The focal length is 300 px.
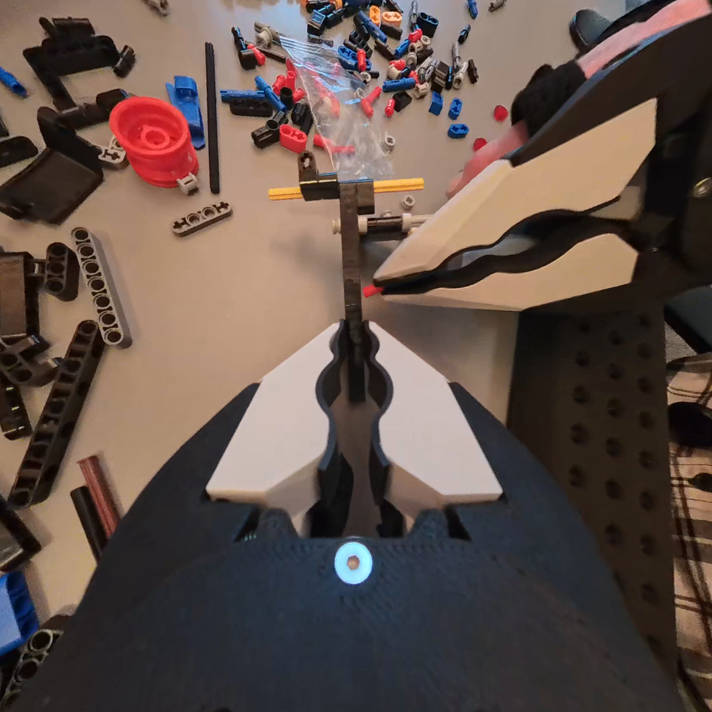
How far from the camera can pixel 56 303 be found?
5.01 inches

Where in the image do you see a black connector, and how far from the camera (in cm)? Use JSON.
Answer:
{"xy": [319, 185], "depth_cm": 13.2}

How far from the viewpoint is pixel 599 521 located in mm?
147

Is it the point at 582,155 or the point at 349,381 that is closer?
the point at 582,155

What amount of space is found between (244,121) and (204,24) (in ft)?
0.221

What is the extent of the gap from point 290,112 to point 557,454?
243 mm

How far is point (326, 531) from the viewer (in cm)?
13.5

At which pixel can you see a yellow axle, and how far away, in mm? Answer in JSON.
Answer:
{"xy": [398, 185], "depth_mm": 139}

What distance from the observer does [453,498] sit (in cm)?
6.3

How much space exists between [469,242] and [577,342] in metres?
0.104

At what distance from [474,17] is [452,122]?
0.113 metres

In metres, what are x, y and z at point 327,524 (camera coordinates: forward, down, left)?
(0.135, 0.076, 0.013)

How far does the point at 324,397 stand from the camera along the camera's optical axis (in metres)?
0.097

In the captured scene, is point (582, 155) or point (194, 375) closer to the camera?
point (582, 155)

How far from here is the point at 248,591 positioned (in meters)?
0.046

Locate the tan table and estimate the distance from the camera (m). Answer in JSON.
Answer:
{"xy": [239, 293], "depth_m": 0.148}

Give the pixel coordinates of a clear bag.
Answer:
(339, 115)

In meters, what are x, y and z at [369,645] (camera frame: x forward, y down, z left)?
(0.041, 0.040, -0.002)

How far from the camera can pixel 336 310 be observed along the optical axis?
0.523 feet

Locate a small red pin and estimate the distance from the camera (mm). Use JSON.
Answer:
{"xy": [372, 290], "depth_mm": 144}

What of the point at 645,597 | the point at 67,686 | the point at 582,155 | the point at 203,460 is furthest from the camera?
the point at 645,597

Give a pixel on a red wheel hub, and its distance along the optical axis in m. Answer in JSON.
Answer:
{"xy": [154, 140], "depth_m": 0.144}

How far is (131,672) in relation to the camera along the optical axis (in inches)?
1.53
